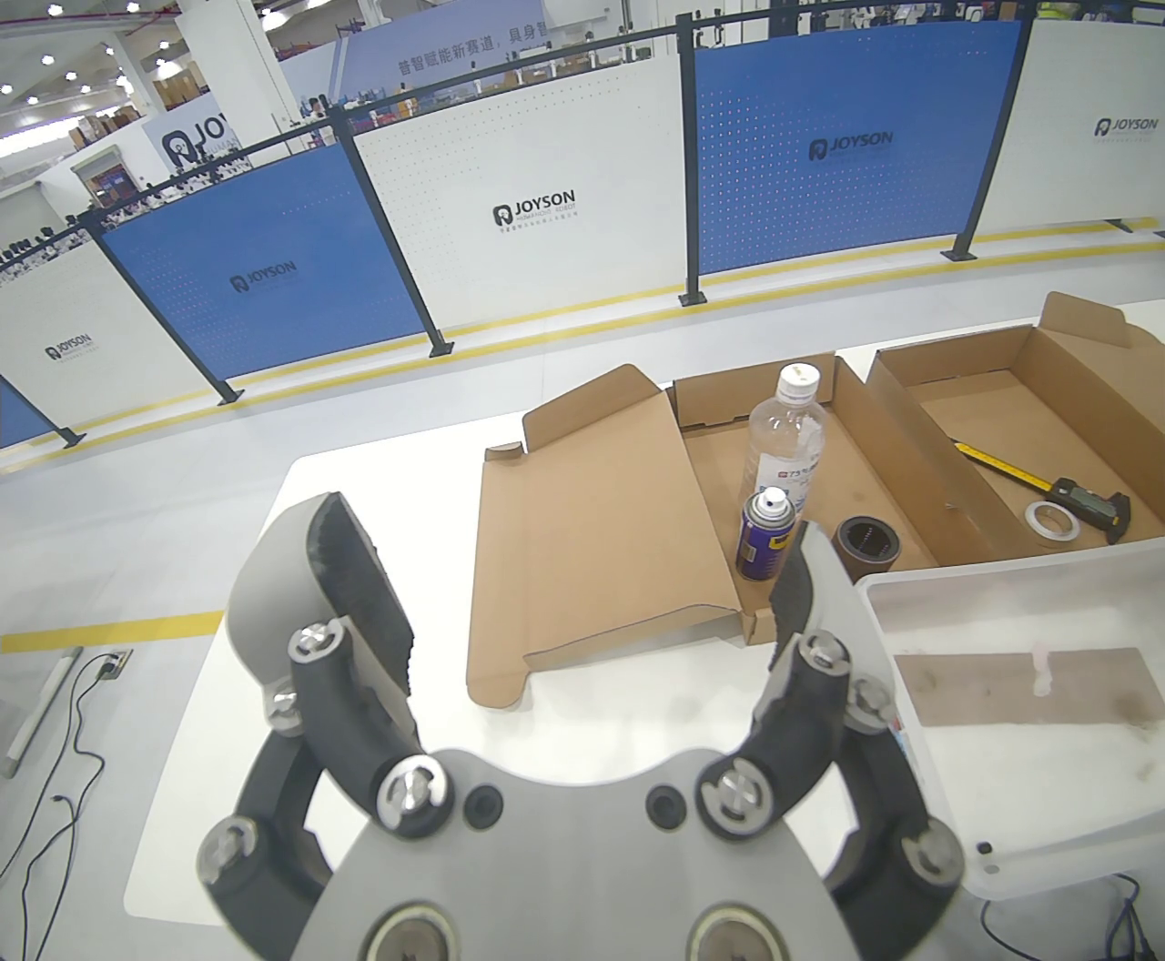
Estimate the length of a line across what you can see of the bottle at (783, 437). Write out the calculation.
Physical span ≈ 6.5 cm
Opposite edges: (749, 433), (824, 442)
Apparent span = sqrt((824 - 749)^2 + (442 - 433)^2) = 76 px
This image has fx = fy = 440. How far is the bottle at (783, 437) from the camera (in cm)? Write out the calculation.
Depth = focal length * physical span / apparent span = 440 * 6.5 / 76 = 37.6 cm
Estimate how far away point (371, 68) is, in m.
1.88
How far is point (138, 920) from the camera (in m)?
0.34
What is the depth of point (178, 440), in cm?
251.8
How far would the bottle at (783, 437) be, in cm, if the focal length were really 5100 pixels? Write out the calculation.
Depth = focal length * physical span / apparent span = 5100 * 6.5 / 76 = 436.2 cm
